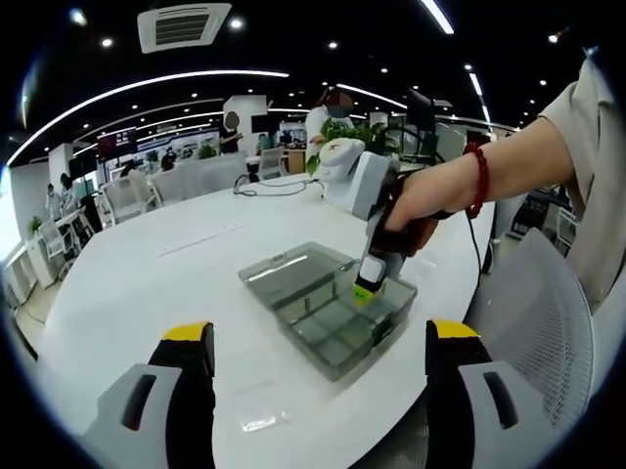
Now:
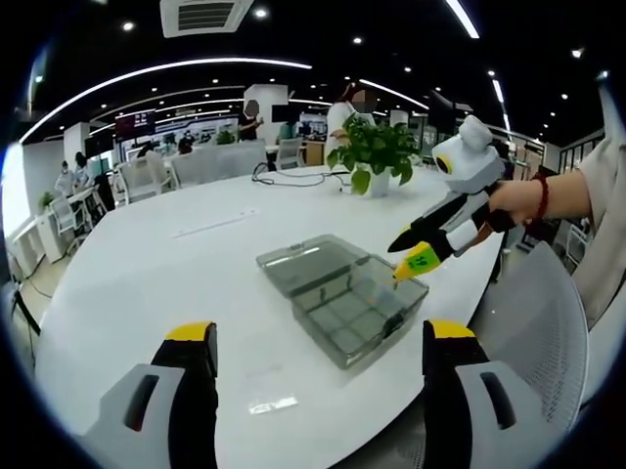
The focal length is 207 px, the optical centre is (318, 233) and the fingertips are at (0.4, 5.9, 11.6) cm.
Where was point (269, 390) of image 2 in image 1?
[260, 406]
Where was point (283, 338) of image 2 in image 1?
[270, 353]
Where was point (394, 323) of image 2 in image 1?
[384, 329]
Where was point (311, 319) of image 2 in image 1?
[296, 331]
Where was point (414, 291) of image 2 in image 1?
[402, 294]
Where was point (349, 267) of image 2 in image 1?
[333, 274]
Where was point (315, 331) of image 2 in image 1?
[301, 344]
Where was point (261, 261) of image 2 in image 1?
[244, 275]
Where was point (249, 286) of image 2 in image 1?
[233, 302]
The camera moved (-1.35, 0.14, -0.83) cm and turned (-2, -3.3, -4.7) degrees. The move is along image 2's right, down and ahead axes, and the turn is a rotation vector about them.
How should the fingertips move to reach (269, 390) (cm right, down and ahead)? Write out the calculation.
Match in image 1: (260, 406)
Lens distortion: too large to triangulate
Estimated depth ≈ 17.0 cm
Right of the camera ≈ -5.3 cm
Down from the camera ≈ 16.8 cm
From the fingertips = (right, down, depth) − fingertips = (-5.3, 16.8, 17.0) − (0.4, 5.9, 11.6) = (-5.7, 10.9, 5.4) cm
Between the fingers? no
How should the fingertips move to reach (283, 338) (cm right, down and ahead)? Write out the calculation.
Match in image 1: (270, 353)
Lens distortion: too large to triangulate
Estimated depth ≈ 23.5 cm
Right of the camera ≈ -4.4 cm
Down from the camera ≈ 13.3 cm
From the fingertips = (right, down, depth) − fingertips = (-4.4, 13.3, 23.5) − (0.4, 5.9, 11.6) = (-4.8, 7.4, 11.9) cm
Between the fingers? no
